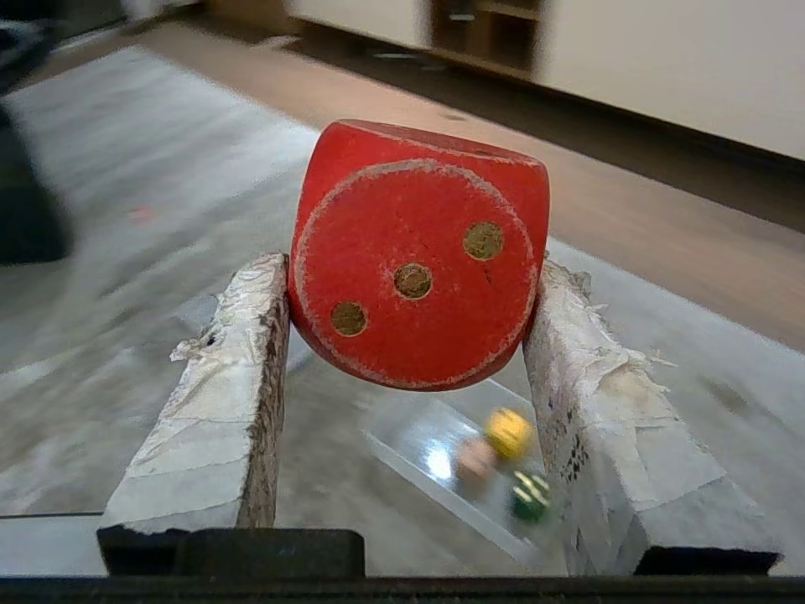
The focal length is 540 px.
[request] Gust hitting the green die @ (529, 483) on its outward-facing side: would it move right or left in the photo?
[reply] left
[request] To group a napkin with the green die @ (529, 483), which side of the photo, left or right, should it be placed on?
[reply] right
